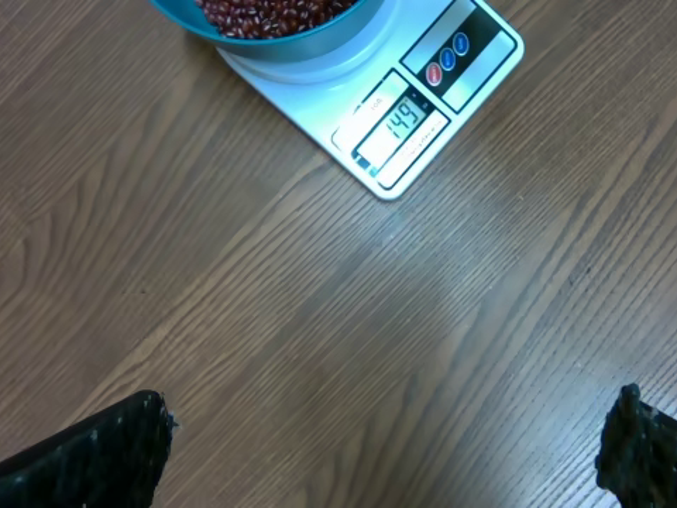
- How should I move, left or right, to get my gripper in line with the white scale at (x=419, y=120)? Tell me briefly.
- Measured against the claw, the white scale at (x=419, y=120) lies right.
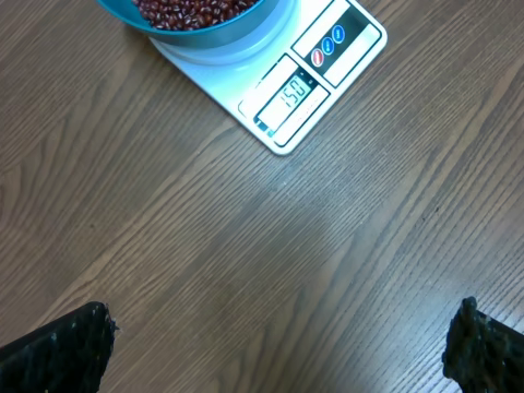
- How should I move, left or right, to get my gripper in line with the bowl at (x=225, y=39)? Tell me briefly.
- Measured against the claw, the bowl at (x=225, y=39) lies left.
